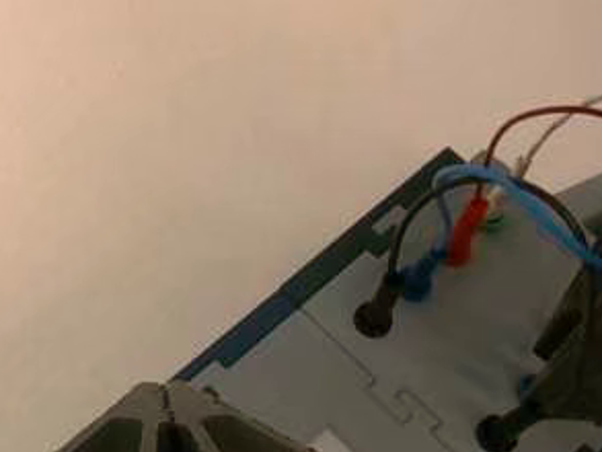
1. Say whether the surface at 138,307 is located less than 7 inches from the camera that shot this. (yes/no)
no
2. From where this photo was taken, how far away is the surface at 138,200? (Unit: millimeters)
358 millimeters
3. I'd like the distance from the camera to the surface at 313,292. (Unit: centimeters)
34.5 centimeters
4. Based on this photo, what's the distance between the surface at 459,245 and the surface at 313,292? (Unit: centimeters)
5.9 centimeters
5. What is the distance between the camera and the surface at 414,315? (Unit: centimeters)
34.9 centimeters
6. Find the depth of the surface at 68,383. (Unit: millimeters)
313 millimeters
